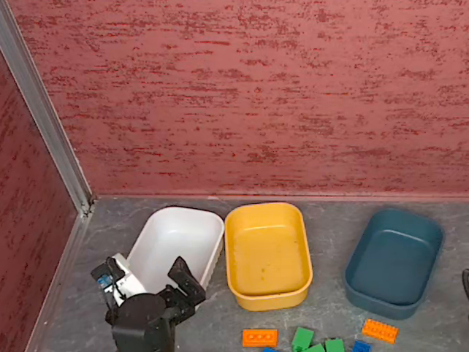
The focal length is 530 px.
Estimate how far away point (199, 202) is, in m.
1.236
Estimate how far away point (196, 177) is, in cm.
122.7
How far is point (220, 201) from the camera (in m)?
1.241
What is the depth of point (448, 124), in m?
1.109
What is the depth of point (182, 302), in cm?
77.9
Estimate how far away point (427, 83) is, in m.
1.031
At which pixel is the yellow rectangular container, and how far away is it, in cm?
(267, 267), 110.6 cm
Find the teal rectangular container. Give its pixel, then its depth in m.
(389, 267), 1.135 m
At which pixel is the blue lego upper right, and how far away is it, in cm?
(361, 351), 97.2 cm
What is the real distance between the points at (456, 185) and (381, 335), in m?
0.445
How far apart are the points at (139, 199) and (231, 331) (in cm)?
44.0
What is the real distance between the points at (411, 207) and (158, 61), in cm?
62.5
